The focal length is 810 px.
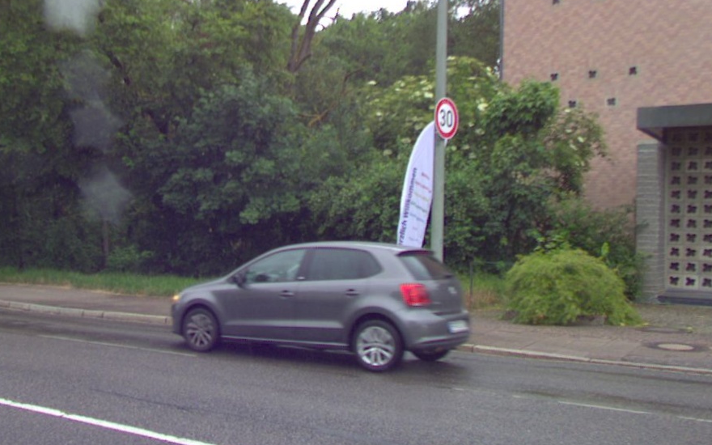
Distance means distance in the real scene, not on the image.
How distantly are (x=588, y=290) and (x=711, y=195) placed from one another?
6.57 meters

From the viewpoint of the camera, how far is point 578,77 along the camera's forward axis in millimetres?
23769

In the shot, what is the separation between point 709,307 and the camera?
1772 cm

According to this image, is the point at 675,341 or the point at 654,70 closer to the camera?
the point at 675,341

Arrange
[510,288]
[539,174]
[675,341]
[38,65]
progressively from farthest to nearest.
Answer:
[38,65] → [539,174] → [675,341] → [510,288]

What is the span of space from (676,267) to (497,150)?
4537 mm

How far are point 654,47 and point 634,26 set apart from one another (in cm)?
76

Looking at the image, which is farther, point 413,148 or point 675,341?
point 413,148

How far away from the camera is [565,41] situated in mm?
23926

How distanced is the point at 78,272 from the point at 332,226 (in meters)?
9.82

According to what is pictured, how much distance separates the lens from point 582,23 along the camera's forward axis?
935 inches

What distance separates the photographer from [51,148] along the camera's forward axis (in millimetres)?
22475

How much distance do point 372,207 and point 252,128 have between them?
11.1 feet

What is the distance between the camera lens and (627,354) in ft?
37.1

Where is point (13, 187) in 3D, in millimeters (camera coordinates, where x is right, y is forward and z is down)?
(-10757, 23960, -1091)

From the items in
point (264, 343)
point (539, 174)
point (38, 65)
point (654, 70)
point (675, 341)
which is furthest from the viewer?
point (654, 70)

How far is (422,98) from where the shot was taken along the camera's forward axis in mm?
20859

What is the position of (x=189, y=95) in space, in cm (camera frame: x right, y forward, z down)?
(-424, 2030, -319)

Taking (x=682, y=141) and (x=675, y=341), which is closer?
(x=675, y=341)

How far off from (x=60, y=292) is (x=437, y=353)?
13.9 metres

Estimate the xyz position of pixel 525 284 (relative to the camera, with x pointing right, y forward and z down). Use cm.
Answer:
(173, 921, 63)

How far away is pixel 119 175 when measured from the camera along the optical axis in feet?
72.1

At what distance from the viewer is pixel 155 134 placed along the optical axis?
66.7 feet
